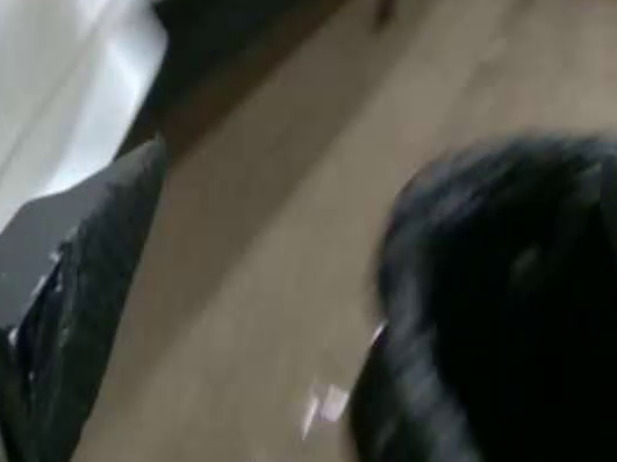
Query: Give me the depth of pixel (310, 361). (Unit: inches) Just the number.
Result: 27.2
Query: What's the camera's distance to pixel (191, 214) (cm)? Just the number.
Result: 84.3
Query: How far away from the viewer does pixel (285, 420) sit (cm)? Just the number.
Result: 64.3
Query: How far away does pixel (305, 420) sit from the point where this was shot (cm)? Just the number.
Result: 63.9
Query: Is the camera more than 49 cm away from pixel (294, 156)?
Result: Yep.
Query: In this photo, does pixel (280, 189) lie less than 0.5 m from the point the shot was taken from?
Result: Nope.
